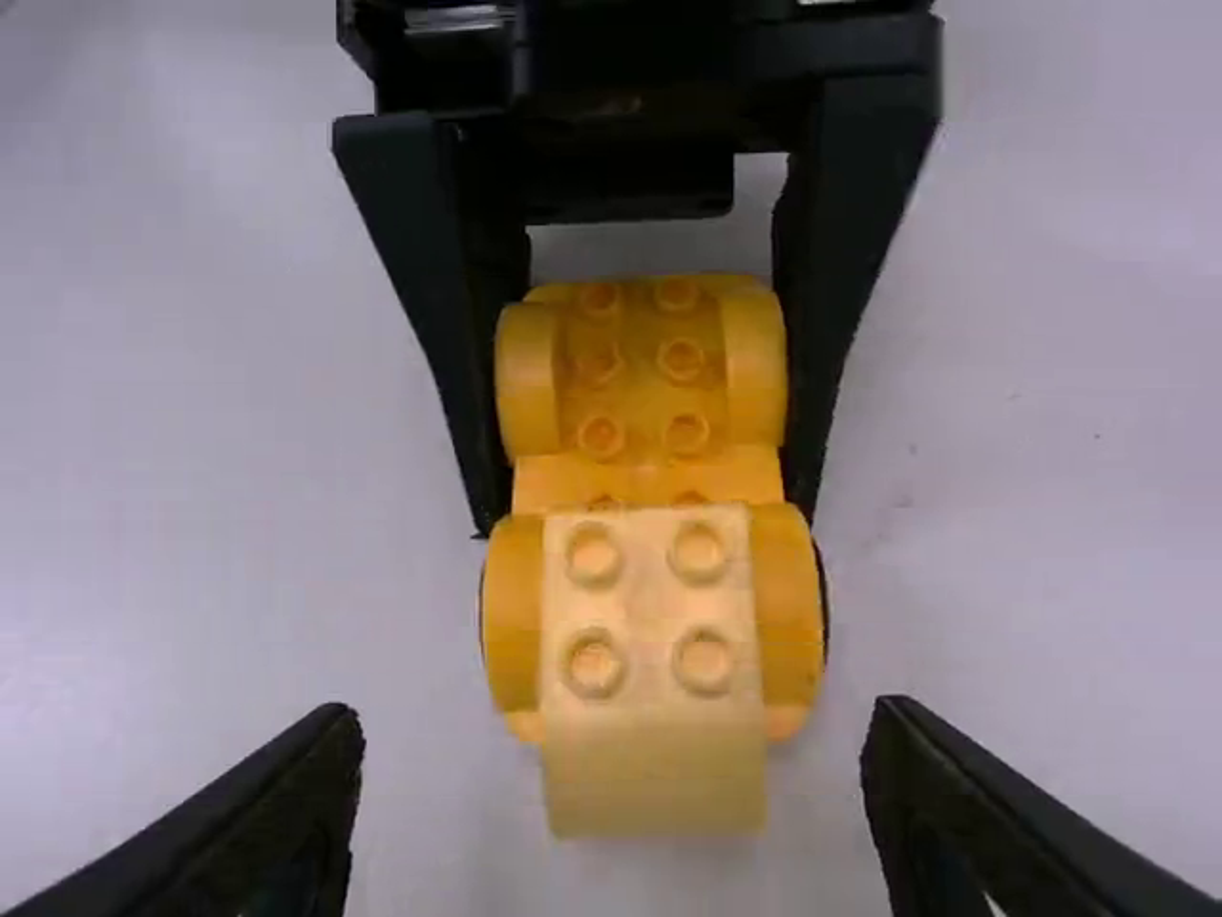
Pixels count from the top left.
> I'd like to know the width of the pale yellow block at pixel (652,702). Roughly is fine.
3 cm
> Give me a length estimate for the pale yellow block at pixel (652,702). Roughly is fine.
5 cm
